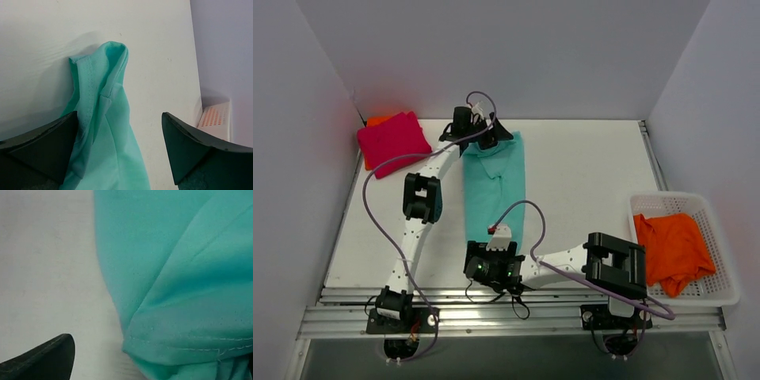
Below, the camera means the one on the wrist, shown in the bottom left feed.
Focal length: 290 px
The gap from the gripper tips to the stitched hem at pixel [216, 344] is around 35 millimeters.
